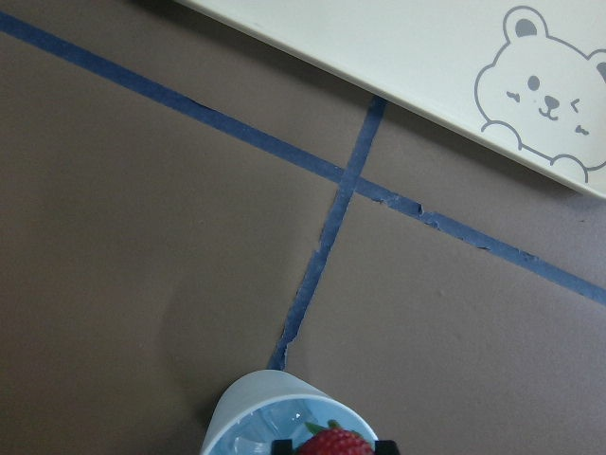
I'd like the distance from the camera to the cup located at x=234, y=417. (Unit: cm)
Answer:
17.1 cm
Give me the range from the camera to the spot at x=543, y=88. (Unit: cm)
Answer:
29.5 cm
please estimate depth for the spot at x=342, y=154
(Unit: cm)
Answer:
26.3 cm
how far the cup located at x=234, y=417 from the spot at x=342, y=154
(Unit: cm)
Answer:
15.8 cm
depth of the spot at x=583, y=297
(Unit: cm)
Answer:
29.1 cm
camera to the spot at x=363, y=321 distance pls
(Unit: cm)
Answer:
25.9 cm
